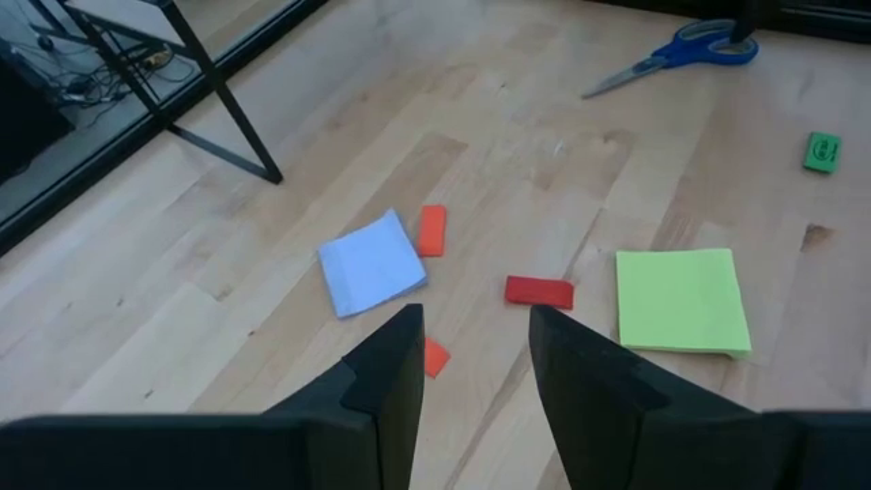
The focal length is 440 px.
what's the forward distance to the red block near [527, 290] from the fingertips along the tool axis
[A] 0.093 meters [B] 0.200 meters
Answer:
B
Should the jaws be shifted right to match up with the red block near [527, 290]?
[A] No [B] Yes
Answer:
B
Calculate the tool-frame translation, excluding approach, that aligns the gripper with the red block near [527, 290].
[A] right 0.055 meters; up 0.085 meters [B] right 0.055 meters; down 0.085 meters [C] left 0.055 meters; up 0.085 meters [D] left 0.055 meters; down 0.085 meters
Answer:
B
